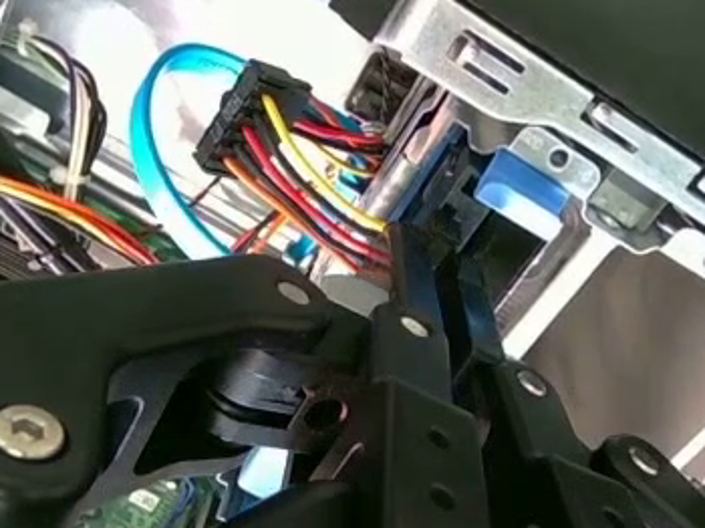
Query: Need depth of the spot at <494, 385> from the camera.
Result: About 0.120m
Query: If I'm looking through this camera, how far away is the spot at <99, 325>?
Result: About 0.087m
Query: From the spot at <522, 404>, how far is the spot at <99, 325>?
Result: About 0.062m
Query: If I'm looking through this camera, how far away is the spot at <192, 49>?
Result: About 0.189m
